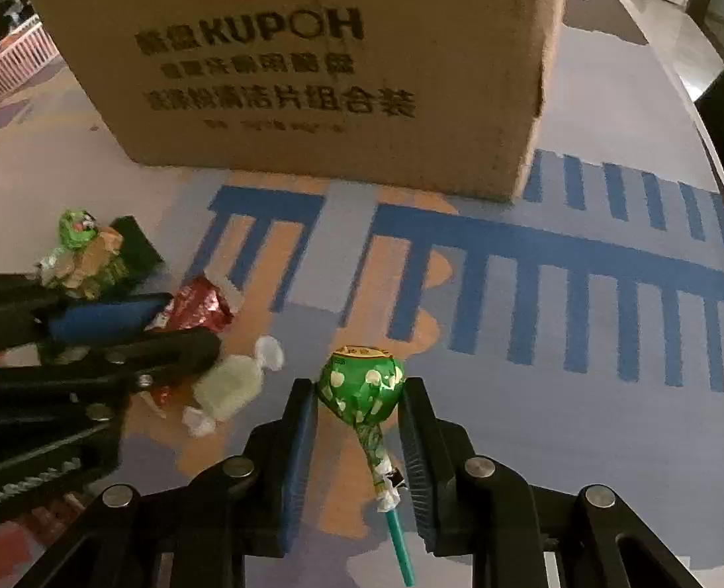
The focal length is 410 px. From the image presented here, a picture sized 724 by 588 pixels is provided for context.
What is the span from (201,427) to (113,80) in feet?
0.552

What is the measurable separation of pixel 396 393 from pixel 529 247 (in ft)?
0.307

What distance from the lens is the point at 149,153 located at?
20.8 cm

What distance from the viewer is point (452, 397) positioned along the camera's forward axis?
13.9cm

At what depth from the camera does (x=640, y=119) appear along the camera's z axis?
7.64 inches

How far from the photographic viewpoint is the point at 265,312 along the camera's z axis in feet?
0.541

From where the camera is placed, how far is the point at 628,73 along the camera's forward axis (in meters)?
0.219

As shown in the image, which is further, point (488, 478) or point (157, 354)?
point (157, 354)

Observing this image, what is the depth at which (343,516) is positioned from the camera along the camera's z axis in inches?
4.88

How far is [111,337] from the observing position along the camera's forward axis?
0.138 m

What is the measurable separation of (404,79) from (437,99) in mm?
14

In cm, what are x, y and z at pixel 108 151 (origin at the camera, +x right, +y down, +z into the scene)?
(-18.5, -10.2, 24.3)

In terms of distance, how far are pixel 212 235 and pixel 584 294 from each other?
17.0 centimetres

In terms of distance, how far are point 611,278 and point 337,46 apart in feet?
0.465

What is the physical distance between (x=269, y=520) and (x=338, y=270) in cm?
11.5

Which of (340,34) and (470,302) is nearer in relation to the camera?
(340,34)

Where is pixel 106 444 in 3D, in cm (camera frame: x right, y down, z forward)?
(-6.1, 3.7, 8.0)

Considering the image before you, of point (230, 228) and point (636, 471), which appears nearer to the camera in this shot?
point (636, 471)

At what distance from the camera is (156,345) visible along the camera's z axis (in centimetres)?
12.2

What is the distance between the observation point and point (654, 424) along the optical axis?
0.394 ft

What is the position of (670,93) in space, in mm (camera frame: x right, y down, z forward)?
(225, -143, 205)
